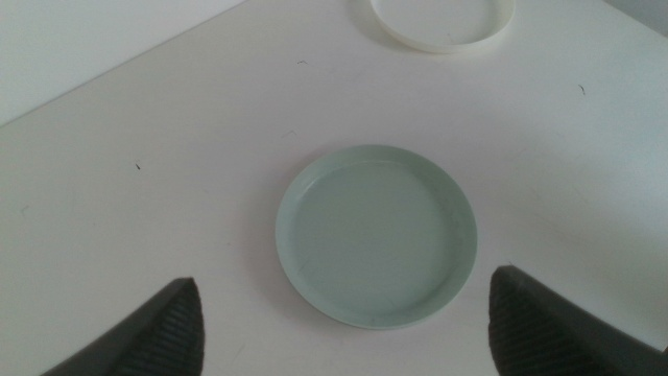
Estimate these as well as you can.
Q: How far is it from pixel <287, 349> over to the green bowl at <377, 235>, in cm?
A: 13.7 cm.
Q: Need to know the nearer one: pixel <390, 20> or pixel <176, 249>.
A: Pixel <176, 249>.
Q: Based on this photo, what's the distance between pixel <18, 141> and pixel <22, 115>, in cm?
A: 3.4 cm.
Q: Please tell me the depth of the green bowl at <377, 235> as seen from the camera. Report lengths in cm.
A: 46.7 cm.
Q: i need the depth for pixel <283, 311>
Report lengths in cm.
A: 43.0 cm.
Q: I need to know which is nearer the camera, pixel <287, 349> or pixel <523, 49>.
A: Pixel <287, 349>.
